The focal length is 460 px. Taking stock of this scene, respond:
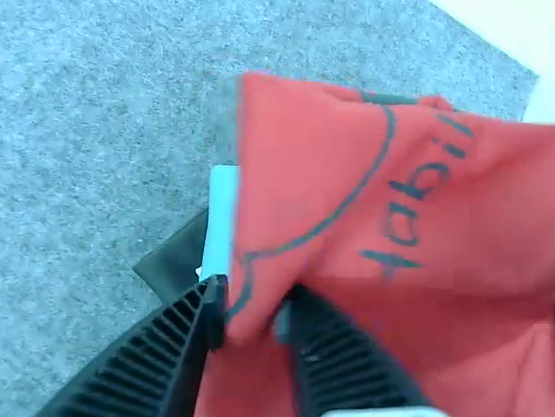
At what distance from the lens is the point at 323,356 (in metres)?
0.096

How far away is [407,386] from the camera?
0.086 m

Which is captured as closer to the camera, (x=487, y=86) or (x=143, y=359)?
(x=143, y=359)

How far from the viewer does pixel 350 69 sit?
34.3 cm

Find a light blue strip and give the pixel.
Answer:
[224, 214]

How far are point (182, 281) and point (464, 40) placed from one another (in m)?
0.288

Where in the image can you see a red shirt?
(421,281)

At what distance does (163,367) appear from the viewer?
0.093 meters

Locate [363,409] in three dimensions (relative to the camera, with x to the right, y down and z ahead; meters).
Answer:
(0.015, 0.035, 0.082)

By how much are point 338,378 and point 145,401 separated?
3.7cm

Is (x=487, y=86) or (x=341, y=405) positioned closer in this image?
(x=341, y=405)

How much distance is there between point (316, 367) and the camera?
9.3 centimetres

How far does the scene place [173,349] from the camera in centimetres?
10.0

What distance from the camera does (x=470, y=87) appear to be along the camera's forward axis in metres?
0.358

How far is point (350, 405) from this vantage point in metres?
0.082

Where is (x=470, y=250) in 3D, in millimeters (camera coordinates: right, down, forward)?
(60, 13, 149)
